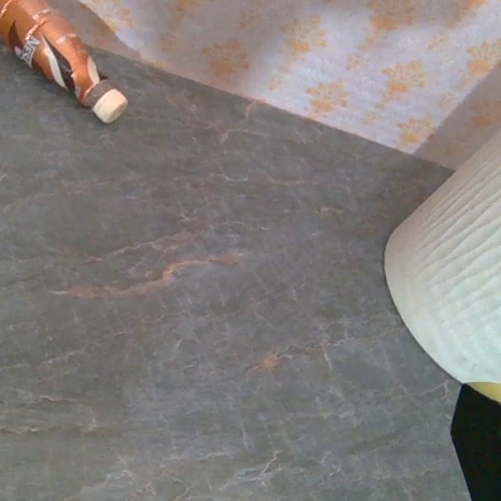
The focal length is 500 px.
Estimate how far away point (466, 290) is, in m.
0.44
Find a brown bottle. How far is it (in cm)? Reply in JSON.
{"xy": [42, 37], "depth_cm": 46.4}
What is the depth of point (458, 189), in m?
0.47
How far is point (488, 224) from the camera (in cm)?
41.4
